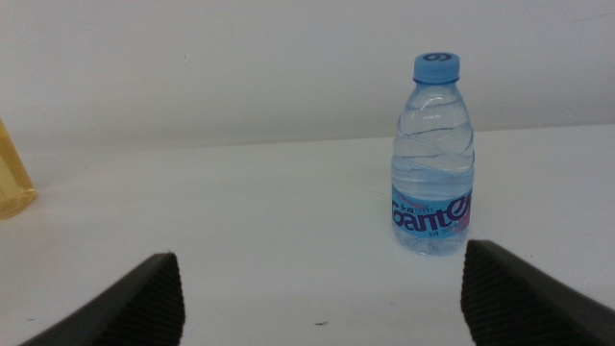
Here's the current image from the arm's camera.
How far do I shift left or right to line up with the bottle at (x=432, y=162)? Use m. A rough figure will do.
right 0.09 m
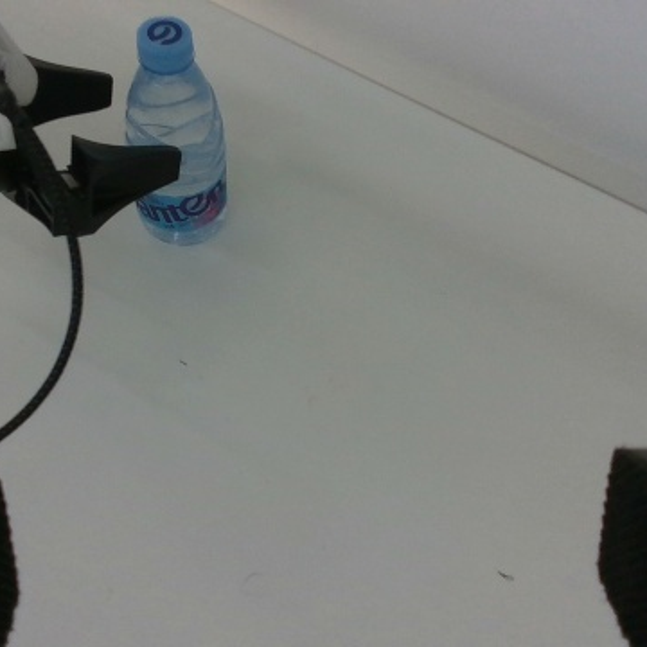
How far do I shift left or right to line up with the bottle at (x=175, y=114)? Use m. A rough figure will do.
left 0.07 m
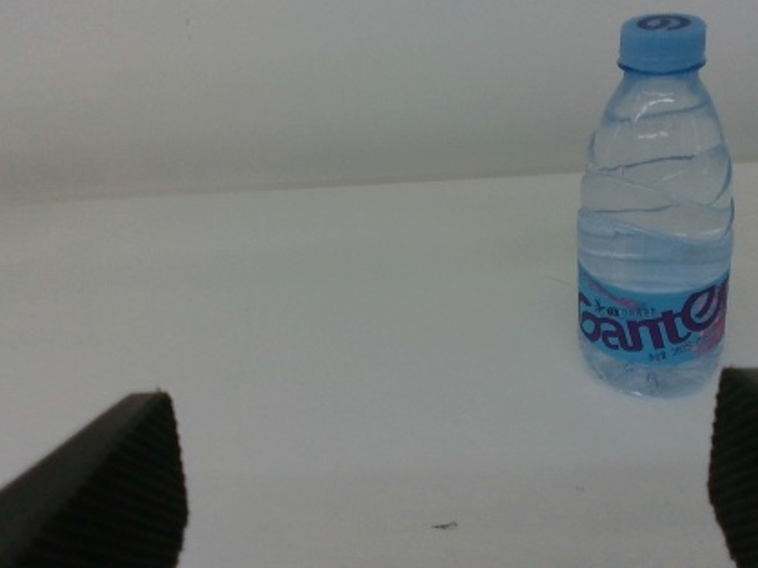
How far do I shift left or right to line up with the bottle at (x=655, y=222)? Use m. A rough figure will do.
right 0.09 m
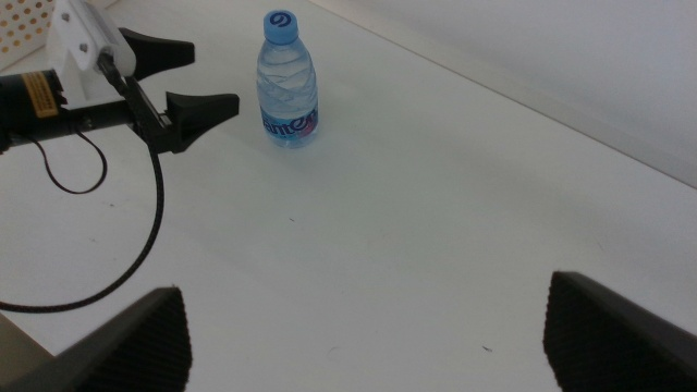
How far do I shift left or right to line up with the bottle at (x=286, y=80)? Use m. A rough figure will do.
left 0.07 m
